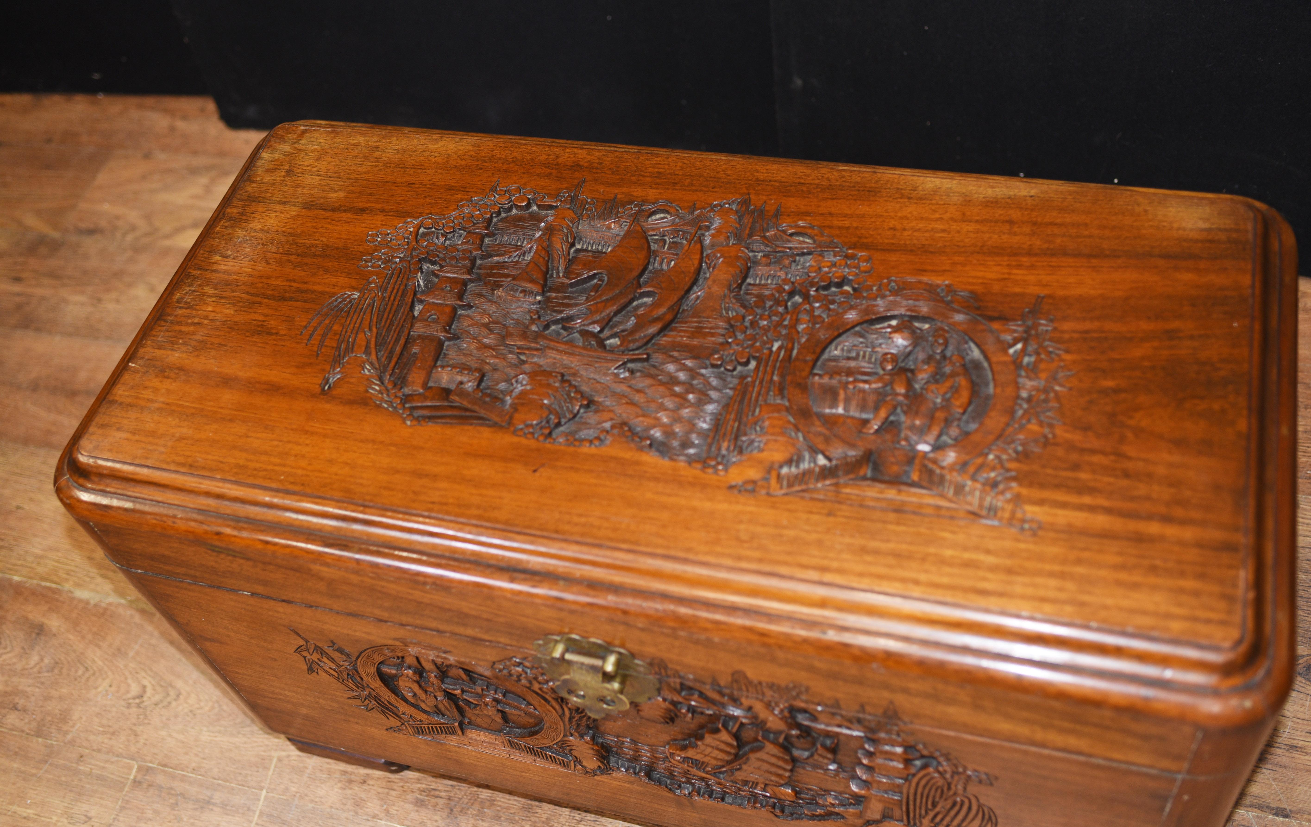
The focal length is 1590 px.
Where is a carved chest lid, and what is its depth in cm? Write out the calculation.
Pixel: (740, 390)
Edges: (152, 325), (1290, 444)
Size in pixels = √((1290 - 152)² + (444 - 325)²) = 1144 px
Actual size ≈ 86.3 cm
Depth = focal length × actual size / size in pixels = 1590 × 86.3 / 1144 = 119.9 cm
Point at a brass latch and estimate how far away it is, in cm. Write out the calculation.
Pixel: (595, 674)
Edges: (532, 646), (654, 696)
Size in pixels = √((654 - 532)² + (696 - 646)²) = 132 px
Actual size ≈ 9.7 cm
Depth = focal length × actual size / size in pixels = 1590 × 9.7 / 132 = 116.8 cm
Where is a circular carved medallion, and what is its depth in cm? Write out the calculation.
Pixel: (903, 383)
Edges: (788, 388), (1014, 380)
Size in pixels = √((1014 - 788)² + (388 - 380)²) = 226 px
Actual size ≈ 16.7 cm
Depth = focal length × actual size / size in pixels = 1590 × 16.7 / 226 = 117.5 cm
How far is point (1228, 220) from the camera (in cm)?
122.6
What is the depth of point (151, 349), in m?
1.289
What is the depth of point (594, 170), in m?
1.387
